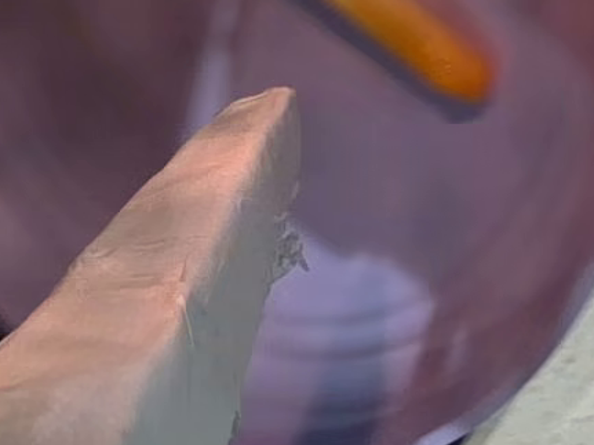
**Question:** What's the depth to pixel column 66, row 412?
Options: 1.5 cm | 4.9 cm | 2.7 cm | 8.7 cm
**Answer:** 8.7 cm

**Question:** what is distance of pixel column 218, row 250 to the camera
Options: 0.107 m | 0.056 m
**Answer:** 0.107 m

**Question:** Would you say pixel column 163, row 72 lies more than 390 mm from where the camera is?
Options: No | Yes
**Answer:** No

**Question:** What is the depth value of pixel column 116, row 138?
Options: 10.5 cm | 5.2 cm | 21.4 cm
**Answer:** 21.4 cm

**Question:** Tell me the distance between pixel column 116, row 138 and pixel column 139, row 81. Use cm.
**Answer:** 1.5 cm

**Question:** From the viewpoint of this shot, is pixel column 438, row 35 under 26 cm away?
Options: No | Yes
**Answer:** Yes

